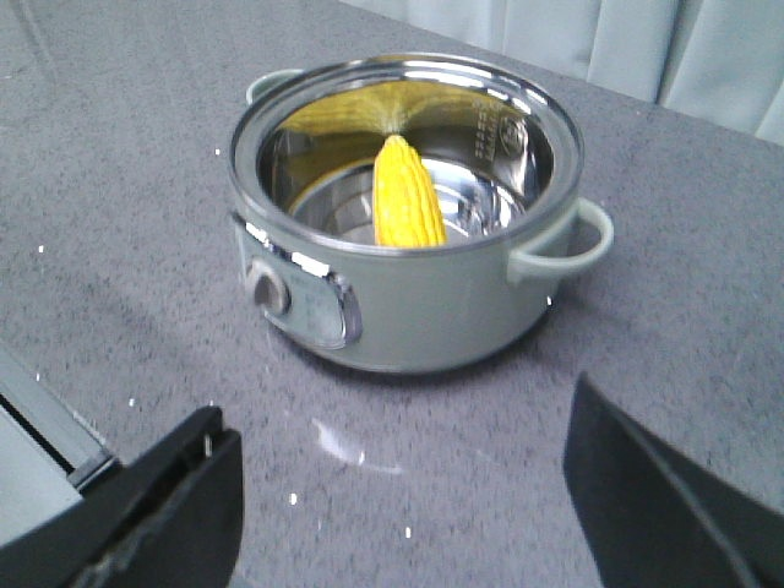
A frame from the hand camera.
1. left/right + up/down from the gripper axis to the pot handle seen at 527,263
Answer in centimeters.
right by 7.5 centimetres and down by 4.1 centimetres
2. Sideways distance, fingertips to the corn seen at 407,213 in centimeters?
right by 0.8 centimetres
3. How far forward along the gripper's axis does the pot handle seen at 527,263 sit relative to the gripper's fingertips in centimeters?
about 22.8 centimetres
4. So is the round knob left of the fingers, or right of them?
left
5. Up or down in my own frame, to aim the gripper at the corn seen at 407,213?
down
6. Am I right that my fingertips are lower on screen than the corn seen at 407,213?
yes
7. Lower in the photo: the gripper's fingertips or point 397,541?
point 397,541
